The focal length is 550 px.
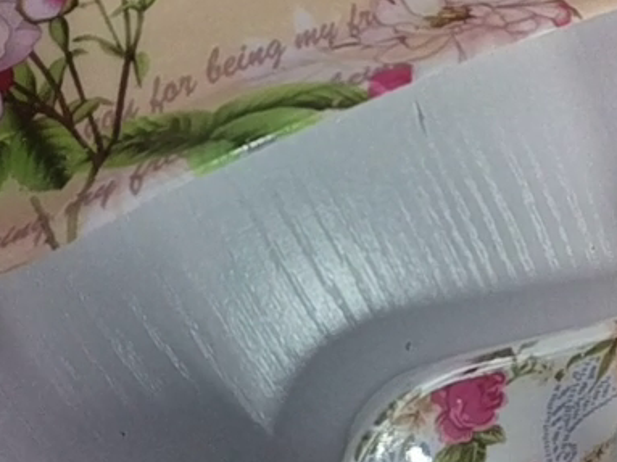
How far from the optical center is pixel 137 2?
76 millimetres

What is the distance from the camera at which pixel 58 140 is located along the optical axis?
7.6cm

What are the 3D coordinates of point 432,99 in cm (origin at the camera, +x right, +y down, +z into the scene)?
(2.1, -2.3, 9.3)

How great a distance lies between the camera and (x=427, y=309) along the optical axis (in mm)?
97

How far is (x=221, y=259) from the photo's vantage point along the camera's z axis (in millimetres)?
86

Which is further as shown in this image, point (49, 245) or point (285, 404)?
point (285, 404)

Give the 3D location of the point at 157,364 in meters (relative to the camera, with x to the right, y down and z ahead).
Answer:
(-0.025, 0.021, 0.085)

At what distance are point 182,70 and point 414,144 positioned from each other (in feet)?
0.13

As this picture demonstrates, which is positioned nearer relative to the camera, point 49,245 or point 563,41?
point 49,245

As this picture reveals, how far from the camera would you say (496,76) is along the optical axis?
96 mm

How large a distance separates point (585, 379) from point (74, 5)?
121 millimetres

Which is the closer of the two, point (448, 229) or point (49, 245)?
point (49, 245)

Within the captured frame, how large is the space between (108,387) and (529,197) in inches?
3.29

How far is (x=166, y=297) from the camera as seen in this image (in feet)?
0.28

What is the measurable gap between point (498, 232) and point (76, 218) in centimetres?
7.3

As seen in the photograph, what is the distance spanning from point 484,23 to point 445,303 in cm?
5.0

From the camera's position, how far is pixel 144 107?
78 millimetres

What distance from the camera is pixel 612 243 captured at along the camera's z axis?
107 millimetres

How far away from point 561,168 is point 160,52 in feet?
0.26

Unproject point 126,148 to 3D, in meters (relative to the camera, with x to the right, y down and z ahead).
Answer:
(-0.026, -0.012, 0.074)

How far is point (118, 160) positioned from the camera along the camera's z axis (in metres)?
0.07
